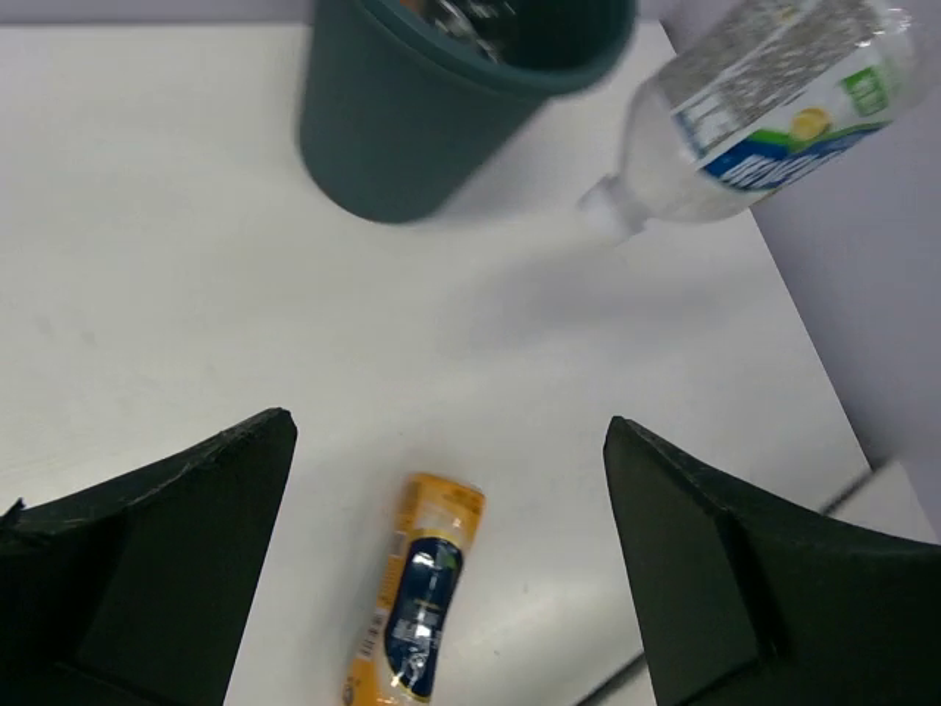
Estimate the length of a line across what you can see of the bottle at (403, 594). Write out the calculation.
True size ≈ 5.1 cm
Endpoints: (380, 587), (447, 607)
Size in pixels = √((447 − 380)² + (607 − 587)²) = 70 px
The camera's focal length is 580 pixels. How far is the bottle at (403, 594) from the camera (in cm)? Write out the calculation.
Depth = focal length × true size ÷ size in pixels = 580 × 5.1 ÷ 70 = 42.3 cm
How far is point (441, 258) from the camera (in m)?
0.565
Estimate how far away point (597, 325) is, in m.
0.628
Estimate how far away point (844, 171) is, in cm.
73.0
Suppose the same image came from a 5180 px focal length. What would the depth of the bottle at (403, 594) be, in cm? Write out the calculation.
Depth = focal length × true size ÷ size in pixels = 5180 × 5.1 ÷ 70 = 377.4 cm
